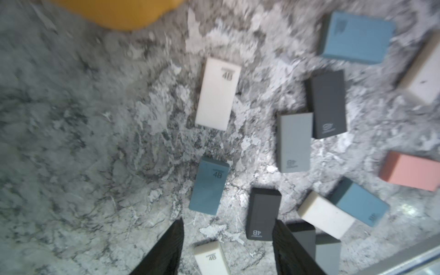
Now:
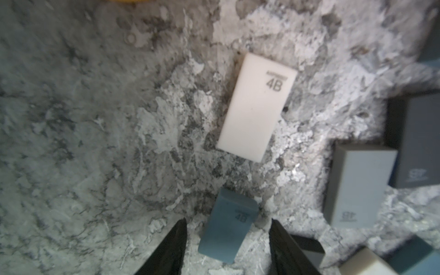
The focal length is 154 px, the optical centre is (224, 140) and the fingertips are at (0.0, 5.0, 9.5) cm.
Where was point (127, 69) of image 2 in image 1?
[127, 75]
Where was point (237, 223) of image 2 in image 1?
[215, 180]
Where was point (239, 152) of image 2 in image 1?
[211, 125]
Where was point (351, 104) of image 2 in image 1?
[281, 86]
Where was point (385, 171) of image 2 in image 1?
[308, 128]
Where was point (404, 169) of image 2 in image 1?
[319, 124]
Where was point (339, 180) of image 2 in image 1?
[280, 138]
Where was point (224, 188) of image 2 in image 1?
[204, 156]
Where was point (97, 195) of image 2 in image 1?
[105, 175]
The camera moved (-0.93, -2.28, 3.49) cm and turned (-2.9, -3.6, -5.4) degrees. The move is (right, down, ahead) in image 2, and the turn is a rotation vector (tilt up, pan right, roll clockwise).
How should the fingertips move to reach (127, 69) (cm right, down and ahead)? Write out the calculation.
Same point in image 1: (127, 75)
Lens distortion: small
With the camera's turn undone = (127, 75) rotated by (2.9, 3.6, 5.4) degrees = (145, 60)
Disparity in x = 145 - 127 = 18 px
Pixels from centre = 145 - 224 = -79 px
Depth = (focal length * move right - pixels from centre * move ahead) / disparity = (154 * (-0.93) - (-79) * 3.49) / 18 = (-143.22 - (-275.71)) / 18 = 132.49 / 18 = 7.4 cm
Right of the camera ~ -4.7 cm
Down from the camera ~ -3.2 cm
Offset = (right, down, depth) - fingertips = (-4.7, -3.2, 7.4) - (0.0, 5.0, 9.5) = (-4.7, -8.2, -2.1) cm
Would closing now pinch that exact spot? no
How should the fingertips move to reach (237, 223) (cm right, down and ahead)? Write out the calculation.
Same point in image 1: (215, 180)
Lens distortion: small
With the camera's turn undone = (215, 180) rotated by (2.9, 3.6, 5.4) degrees = (221, 171)
Disparity in y = 171 - 223 = -52 px
Pixels from centre = 171 - 140 = 31 px
Depth = (focal length * move down - pixels from centre * move ahead) / disparity = (154 * (-2.28) - 31 * 3.49) / (-52) = (-351.12 - 108.19) / (-52) = -459.31 / (-52) = 8.8 cm
Right of the camera ~ 0.7 cm
Down from the camera ~ 4.5 cm
Offset = (right, down, depth) - fingertips = (0.7, 4.5, 8.8) - (0.0, 5.0, 9.5) = (0.7, -0.5, -0.7) cm
Would closing now pinch that exact spot? yes
